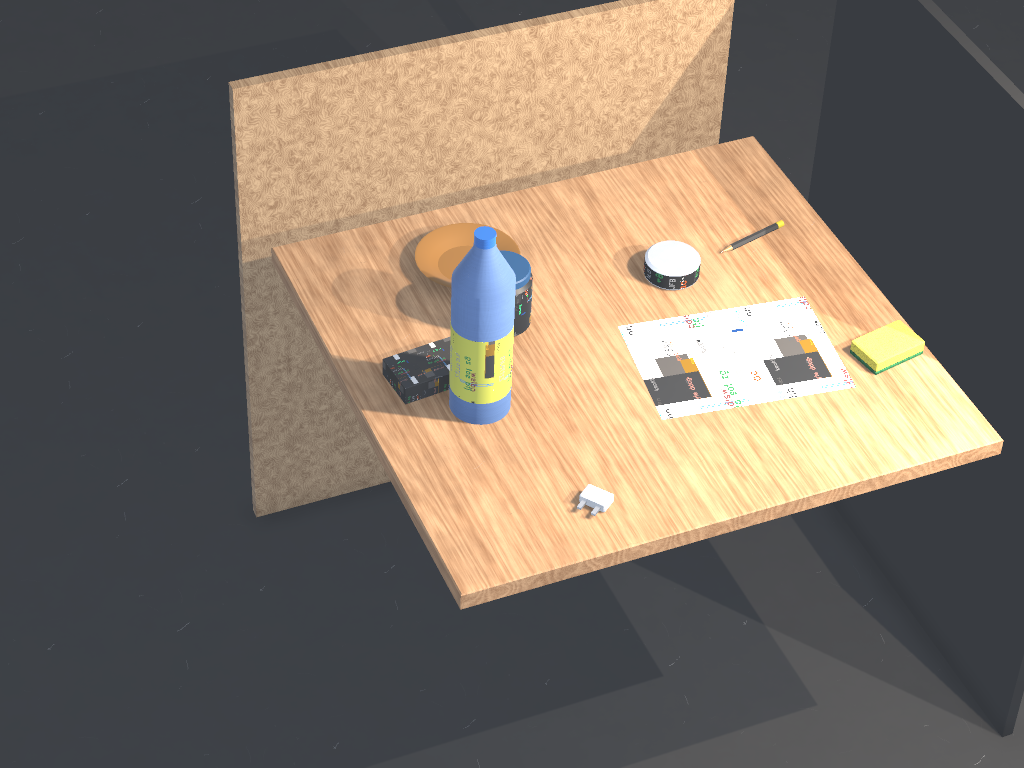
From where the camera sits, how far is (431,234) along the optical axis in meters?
3.672

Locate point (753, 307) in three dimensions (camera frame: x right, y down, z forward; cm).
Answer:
(36.3, -11.5, 359.8)

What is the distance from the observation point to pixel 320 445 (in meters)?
4.171

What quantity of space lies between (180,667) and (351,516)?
1.466 feet

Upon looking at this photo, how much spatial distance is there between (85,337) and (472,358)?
57.90 inches

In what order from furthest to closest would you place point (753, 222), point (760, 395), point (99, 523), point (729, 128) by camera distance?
point (729, 128)
point (99, 523)
point (753, 222)
point (760, 395)

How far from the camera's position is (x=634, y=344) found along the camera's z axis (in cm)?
352.6

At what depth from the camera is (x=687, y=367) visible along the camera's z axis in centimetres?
349.2

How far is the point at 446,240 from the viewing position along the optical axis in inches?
144.77

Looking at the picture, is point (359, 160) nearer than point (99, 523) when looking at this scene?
Yes

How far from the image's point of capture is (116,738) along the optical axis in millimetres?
3843

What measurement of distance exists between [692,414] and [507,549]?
1.252 feet

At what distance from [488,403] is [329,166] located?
24.16 inches

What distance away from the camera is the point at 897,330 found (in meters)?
3.531

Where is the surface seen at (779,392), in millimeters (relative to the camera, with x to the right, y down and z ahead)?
(387, 12, 3458)

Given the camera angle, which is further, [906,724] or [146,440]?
[146,440]

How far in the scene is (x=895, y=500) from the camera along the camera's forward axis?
4056mm
